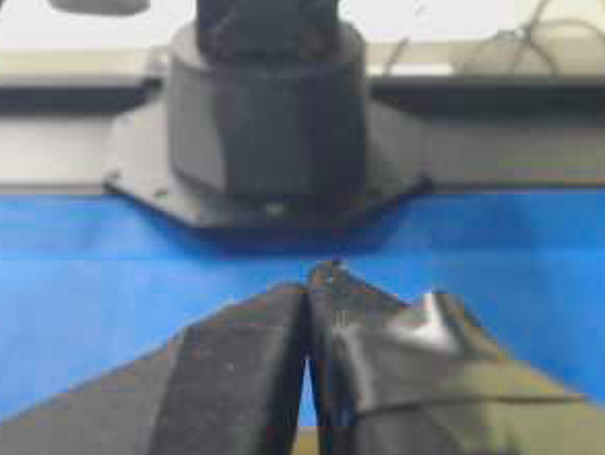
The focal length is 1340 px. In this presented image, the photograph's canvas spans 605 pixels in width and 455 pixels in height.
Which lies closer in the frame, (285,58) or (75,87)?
(285,58)

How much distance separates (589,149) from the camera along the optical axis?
0.90m

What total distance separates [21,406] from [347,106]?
704mm

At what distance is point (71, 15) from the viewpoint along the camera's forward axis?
1.22 meters

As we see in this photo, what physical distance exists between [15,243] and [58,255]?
30 mm

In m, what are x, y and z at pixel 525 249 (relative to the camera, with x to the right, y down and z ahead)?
(0.129, 0.013, 0.783)

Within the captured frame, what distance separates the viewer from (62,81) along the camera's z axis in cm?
96.2

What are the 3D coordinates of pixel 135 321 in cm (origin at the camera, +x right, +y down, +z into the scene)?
(-8.8, 5.0, 70.6)

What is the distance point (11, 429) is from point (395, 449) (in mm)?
29

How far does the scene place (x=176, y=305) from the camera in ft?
2.37

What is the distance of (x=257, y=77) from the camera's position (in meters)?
0.77

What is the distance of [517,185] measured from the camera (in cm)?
85.5

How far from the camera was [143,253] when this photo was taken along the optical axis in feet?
2.53

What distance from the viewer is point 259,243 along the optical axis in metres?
0.78

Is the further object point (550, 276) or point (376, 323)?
point (550, 276)

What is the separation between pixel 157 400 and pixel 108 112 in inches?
33.67

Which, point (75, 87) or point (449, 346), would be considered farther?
point (75, 87)

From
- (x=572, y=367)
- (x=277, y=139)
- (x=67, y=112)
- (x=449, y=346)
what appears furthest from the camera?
(x=67, y=112)

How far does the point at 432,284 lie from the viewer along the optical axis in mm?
747

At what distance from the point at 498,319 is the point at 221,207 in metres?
0.18

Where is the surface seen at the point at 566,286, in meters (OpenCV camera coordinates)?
(0.146, 0.033, 0.748)

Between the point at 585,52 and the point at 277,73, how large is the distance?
58.3 cm

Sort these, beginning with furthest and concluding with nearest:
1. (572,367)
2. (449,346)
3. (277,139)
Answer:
(277,139) → (572,367) → (449,346)
